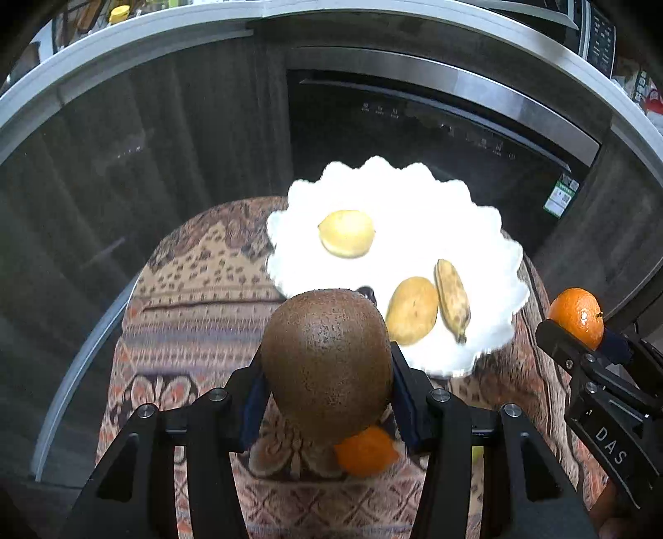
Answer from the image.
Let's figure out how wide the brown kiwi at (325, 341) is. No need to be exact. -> 5 centimeters
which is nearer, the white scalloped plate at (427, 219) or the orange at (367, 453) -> The orange is nearer the lens.
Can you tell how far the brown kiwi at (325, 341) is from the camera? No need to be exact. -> Maybe 8 centimeters.
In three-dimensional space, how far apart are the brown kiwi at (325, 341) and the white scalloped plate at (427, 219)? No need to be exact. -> My estimate is 30 centimeters.
